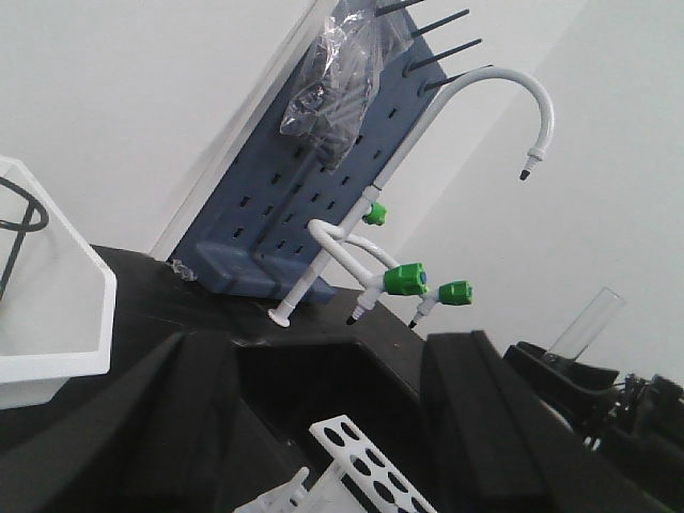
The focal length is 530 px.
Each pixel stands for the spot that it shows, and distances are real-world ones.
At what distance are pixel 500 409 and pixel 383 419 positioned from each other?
3.230ft

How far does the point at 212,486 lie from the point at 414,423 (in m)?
0.986

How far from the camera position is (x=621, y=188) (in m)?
1.259

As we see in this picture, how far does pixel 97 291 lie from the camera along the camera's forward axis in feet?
1.392

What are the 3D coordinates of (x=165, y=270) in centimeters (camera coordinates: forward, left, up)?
(79.0, 24.8, -5.7)

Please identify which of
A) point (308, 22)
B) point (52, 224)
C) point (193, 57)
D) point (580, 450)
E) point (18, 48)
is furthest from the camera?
point (308, 22)

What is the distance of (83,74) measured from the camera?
57.4cm

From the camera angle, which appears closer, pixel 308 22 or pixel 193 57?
pixel 193 57

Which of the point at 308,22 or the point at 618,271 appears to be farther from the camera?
the point at 618,271

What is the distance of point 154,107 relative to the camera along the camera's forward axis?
66.2 cm

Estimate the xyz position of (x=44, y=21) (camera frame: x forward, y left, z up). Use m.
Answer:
(0.515, 0.278, 0.205)

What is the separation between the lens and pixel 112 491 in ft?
0.235

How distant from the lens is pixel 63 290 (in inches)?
17.10

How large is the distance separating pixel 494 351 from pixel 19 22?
55.7cm

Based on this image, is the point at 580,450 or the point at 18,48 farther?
the point at 18,48

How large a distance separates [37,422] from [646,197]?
128.6cm

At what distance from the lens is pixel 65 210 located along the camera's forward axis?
662 millimetres

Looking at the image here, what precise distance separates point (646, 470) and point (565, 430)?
0.347 meters

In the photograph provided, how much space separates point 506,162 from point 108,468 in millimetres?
1434

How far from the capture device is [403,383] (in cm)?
104.3

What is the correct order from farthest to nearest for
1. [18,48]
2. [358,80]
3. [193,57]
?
[358,80], [193,57], [18,48]

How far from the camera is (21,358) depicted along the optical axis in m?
0.356

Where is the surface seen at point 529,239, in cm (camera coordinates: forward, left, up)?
(135.0, -50.8, -1.8)
